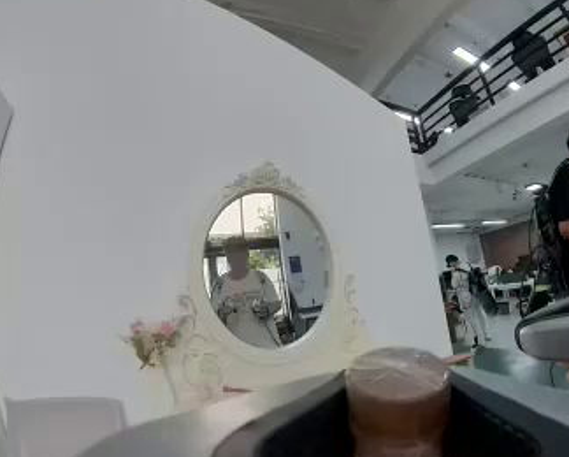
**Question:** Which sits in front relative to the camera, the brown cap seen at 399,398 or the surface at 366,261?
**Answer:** The brown cap seen at 399,398.

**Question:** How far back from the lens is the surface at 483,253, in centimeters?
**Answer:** 457.0 centimeters.

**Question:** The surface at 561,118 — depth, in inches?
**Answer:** 61.5 inches.

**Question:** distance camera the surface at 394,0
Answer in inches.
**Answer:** 139.6 inches.

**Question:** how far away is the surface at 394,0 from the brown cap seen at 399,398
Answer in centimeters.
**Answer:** 553.9 centimeters.

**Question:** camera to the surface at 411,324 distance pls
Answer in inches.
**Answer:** 41.3 inches.

